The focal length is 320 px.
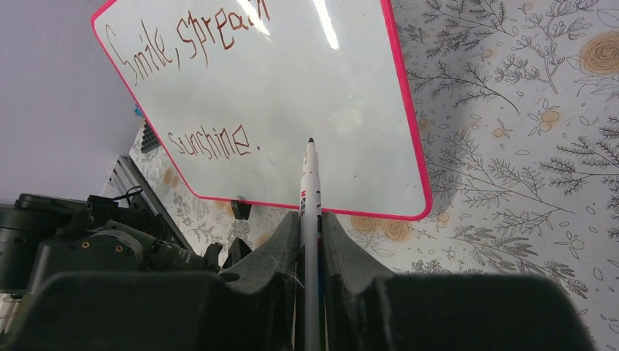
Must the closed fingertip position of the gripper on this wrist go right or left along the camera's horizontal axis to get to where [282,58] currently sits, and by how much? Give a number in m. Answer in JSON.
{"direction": "left", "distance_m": 0.027}

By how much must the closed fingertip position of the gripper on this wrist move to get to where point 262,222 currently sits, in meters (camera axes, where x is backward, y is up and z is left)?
(-0.330, -0.048, 0.076)

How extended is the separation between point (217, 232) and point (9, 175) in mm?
628

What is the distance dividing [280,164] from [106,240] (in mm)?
193

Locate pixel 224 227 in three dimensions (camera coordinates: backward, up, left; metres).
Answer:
(-0.534, -0.081, 0.150)

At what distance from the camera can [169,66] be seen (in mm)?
384

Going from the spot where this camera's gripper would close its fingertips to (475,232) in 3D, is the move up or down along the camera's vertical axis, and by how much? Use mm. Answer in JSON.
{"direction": "down", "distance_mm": 32}

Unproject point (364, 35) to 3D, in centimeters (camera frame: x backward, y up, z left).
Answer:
(-23.3, 10.6, -3.8)

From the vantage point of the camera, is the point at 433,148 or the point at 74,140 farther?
the point at 74,140

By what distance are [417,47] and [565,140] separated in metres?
0.192

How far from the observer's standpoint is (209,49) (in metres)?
0.330

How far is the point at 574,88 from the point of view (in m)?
0.276

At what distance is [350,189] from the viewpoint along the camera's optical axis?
33.6 centimetres

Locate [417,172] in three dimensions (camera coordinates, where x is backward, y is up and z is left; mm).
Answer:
(-276, 6, -92)

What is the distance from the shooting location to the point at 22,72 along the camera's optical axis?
69.9cm

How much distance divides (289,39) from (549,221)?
0.887 ft

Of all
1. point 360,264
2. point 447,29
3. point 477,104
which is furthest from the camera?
point 447,29

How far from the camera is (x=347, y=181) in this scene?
331mm

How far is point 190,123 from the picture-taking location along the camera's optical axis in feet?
1.409

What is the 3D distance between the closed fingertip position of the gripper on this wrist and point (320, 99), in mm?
166

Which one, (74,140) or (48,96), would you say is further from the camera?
(74,140)

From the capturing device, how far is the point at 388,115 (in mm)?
260

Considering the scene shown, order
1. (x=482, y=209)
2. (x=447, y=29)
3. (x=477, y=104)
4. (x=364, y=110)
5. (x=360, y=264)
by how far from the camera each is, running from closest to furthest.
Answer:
(x=360, y=264) < (x=364, y=110) < (x=482, y=209) < (x=477, y=104) < (x=447, y=29)

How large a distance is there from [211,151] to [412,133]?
0.948 ft

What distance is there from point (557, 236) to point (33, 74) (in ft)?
3.264

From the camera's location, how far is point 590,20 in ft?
0.920
